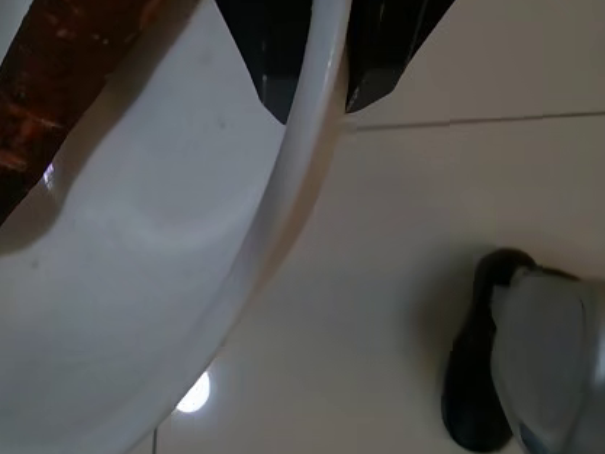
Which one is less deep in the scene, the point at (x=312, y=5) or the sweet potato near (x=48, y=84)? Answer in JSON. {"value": "point at (x=312, y=5)"}
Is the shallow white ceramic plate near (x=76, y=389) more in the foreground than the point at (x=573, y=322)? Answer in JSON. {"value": true}
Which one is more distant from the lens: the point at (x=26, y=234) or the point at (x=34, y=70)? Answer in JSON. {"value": "point at (x=26, y=234)"}
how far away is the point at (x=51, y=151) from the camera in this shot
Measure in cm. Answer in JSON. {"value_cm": 14}
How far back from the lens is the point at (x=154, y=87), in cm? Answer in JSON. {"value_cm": 14}
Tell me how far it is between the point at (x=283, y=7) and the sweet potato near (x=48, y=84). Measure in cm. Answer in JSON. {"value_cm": 8}
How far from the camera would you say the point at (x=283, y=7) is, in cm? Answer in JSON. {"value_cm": 7}
